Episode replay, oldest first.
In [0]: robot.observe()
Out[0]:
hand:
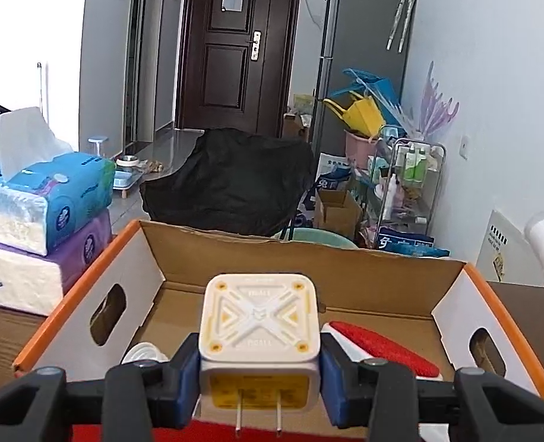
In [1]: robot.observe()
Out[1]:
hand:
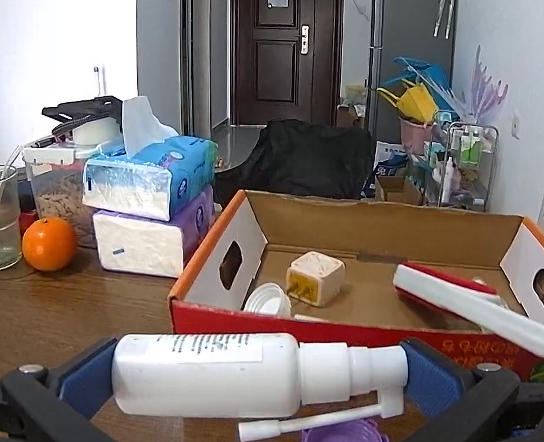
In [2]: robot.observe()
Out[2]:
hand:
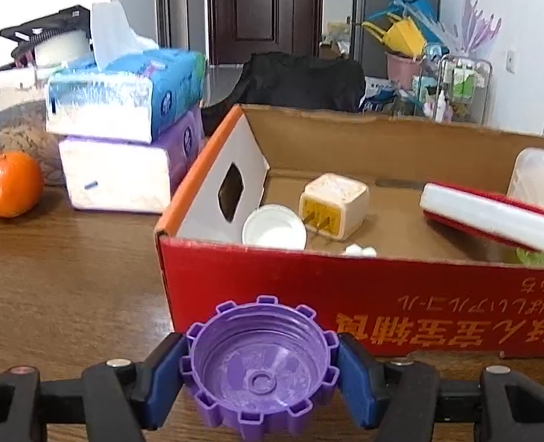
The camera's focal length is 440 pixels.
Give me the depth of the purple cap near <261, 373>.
5.7 in
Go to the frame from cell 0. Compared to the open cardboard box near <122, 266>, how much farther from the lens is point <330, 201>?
79.5 in
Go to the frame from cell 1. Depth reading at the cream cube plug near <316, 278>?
15.4 in
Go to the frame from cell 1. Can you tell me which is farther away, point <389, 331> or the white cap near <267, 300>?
the white cap near <267, 300>
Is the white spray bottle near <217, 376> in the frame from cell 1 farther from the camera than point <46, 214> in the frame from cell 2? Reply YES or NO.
NO
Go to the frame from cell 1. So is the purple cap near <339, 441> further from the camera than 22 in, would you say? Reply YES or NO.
NO
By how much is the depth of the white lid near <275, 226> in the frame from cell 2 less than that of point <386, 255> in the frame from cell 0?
4.7 in
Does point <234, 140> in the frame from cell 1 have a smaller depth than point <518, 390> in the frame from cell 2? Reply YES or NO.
NO
